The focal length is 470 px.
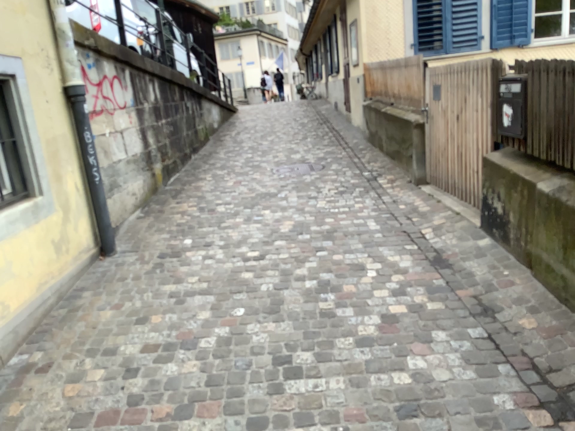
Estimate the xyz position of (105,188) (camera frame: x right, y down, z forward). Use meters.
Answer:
(-1.48, -0.23, 3.91)

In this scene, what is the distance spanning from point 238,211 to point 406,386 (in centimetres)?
297

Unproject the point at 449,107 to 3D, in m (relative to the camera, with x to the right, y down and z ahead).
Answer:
(1.49, -0.96, 4.18)

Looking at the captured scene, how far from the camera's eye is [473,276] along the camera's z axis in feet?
9.75

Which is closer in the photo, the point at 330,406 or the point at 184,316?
the point at 330,406

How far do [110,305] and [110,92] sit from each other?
2.47m

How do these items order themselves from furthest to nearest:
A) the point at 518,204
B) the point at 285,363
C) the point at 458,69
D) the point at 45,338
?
the point at 458,69
the point at 518,204
the point at 45,338
the point at 285,363

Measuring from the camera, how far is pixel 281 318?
2.71 meters

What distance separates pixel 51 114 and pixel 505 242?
3290 mm

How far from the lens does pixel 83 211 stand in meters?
3.66

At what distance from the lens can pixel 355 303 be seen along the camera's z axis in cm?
282

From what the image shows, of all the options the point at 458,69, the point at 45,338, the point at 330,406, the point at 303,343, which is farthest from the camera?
the point at 458,69

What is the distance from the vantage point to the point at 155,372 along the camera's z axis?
2328 mm

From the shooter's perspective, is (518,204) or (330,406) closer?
(330,406)

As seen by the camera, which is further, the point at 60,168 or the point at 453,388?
the point at 60,168

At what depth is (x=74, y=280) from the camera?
3.40m

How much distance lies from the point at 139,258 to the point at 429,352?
2.41 metres

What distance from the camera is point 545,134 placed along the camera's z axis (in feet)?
8.84

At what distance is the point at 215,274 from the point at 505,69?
2.41 meters

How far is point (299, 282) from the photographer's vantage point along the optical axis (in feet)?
10.2

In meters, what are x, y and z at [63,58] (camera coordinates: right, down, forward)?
(-1.66, -1.19, 3.54)

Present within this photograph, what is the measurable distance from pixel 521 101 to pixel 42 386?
318 centimetres

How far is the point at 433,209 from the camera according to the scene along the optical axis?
4.30 meters
